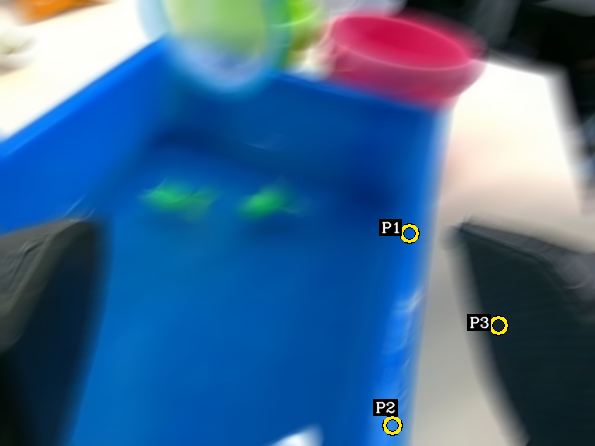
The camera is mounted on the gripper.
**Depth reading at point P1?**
22.5 centimetres

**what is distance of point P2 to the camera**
15.1 centimetres

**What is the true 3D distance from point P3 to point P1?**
14.0 centimetres

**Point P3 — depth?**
8.6 centimetres

